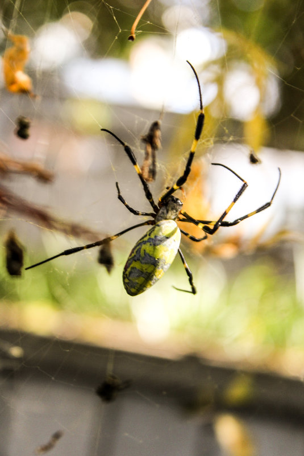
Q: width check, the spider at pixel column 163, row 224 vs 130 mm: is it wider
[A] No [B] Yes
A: [A]
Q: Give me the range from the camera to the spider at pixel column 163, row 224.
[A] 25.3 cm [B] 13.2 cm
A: [B]
